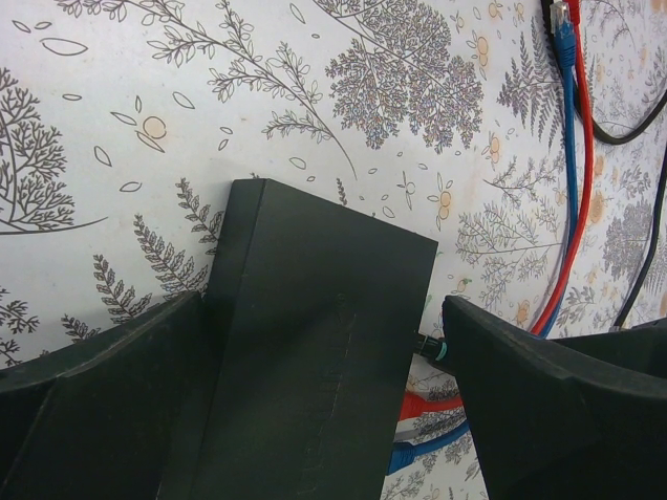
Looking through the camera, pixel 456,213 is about 249 mm away.
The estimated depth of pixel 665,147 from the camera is 511 mm.
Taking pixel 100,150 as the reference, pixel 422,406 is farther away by 101 mm.
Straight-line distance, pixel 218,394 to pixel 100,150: 86 mm.
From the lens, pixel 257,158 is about 161 mm away.
